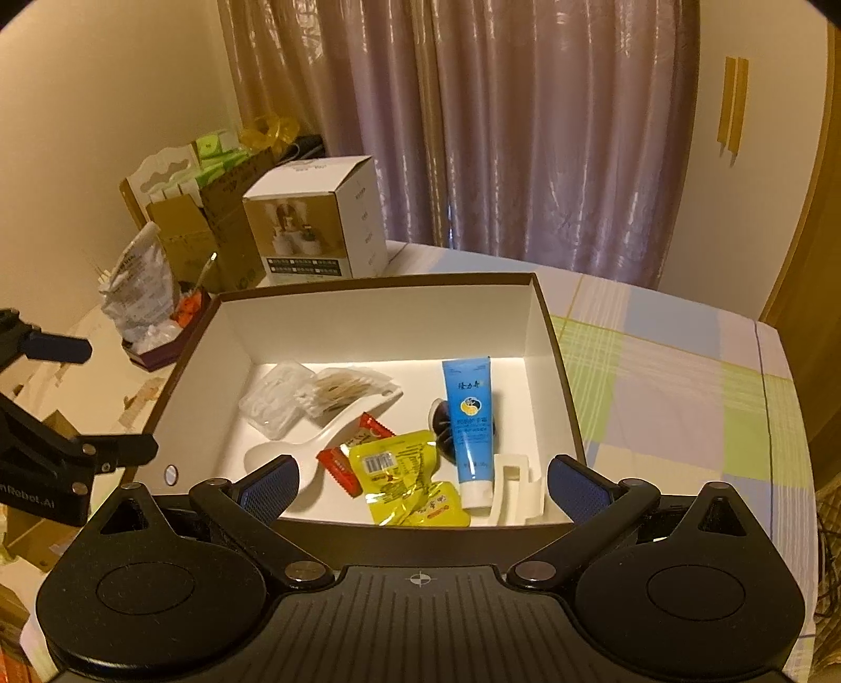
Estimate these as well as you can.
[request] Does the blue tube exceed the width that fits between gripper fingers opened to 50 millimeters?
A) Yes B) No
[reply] B) No
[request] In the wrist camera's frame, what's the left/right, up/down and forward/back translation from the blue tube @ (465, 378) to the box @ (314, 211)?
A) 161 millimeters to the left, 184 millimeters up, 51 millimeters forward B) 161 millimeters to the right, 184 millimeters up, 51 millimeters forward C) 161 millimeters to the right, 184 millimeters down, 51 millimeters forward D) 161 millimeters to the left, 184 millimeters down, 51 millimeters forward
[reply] A) 161 millimeters to the left, 184 millimeters up, 51 millimeters forward
